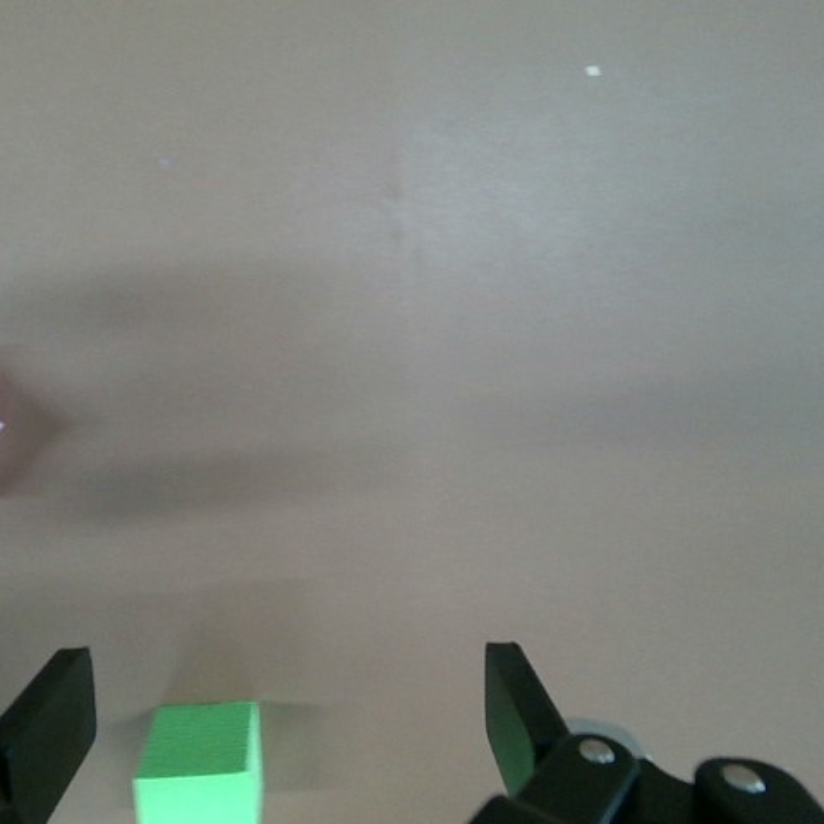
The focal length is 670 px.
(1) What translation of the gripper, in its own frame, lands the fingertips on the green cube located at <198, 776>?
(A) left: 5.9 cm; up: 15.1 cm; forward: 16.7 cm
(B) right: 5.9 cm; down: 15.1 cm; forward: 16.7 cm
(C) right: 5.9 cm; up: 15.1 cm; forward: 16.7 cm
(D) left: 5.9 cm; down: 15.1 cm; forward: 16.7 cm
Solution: (D) left: 5.9 cm; down: 15.1 cm; forward: 16.7 cm
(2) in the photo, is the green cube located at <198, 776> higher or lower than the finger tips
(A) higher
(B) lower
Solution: (B) lower
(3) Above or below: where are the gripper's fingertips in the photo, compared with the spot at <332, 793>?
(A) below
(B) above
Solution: (B) above
